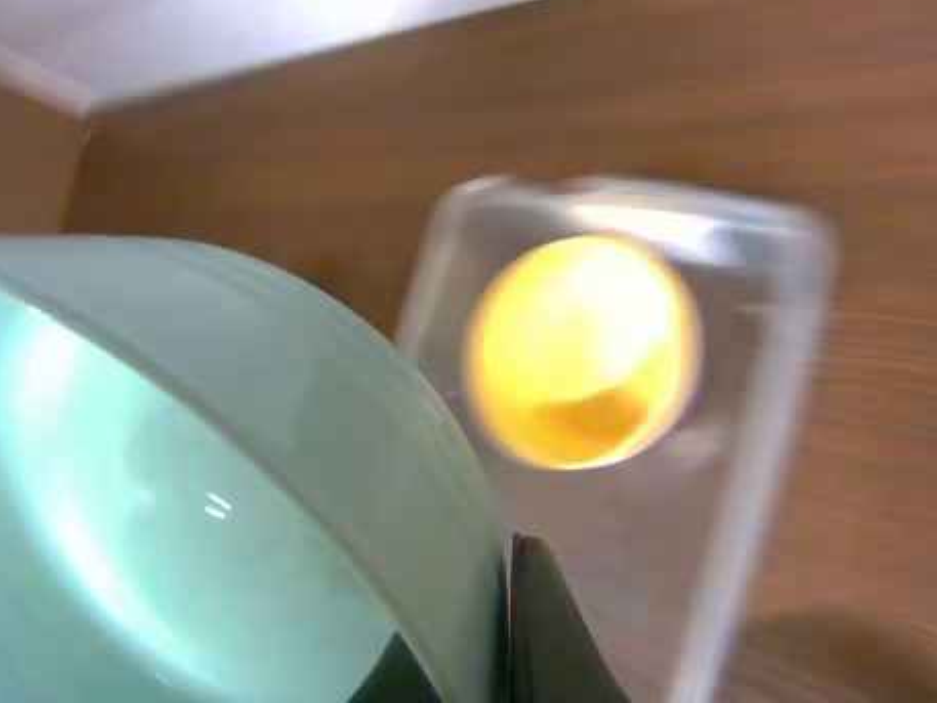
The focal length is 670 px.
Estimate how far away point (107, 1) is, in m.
0.63
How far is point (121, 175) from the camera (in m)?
0.83
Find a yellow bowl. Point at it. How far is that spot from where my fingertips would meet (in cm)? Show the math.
Where the fingertips would meet: at (476, 576), depth: about 9.5 cm
Yellow bowl: at (587, 326), depth: about 36.1 cm
Forward = object depth - fingertip depth = 36.1 - 9.5 = 26.6 cm
Right of the fingertips: about 6.0 cm
Down from the fingertips: about -3.8 cm
Straight-line distance = sqrt(forward^2 + right^2 + down^2) = sqrt(26.6^2 + 6.0^2 + (-3.8)^2) = 27.5 cm
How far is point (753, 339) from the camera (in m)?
0.35
